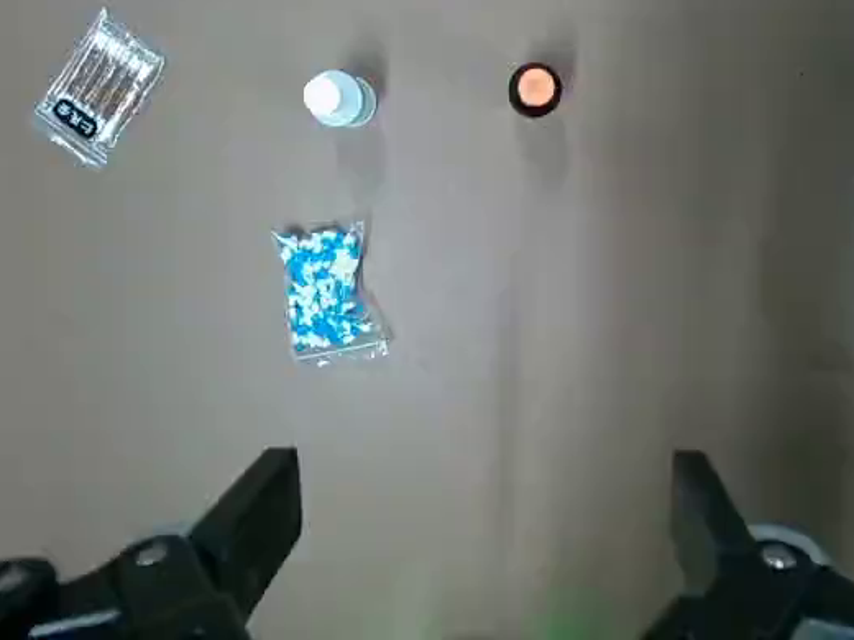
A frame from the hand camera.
From the image, the width of the cotton swabs is estimated at 7.7 cm.
The distance between the camera and the cotton swabs comes out to 58.8 cm.
The longest measurement of the cotton swabs is around 12.7 cm.
